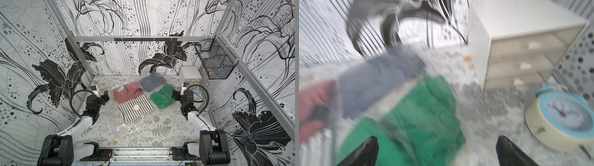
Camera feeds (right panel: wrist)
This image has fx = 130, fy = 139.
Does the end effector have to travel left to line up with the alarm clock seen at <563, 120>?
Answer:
nope
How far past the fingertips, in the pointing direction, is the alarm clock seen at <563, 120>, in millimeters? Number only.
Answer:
86
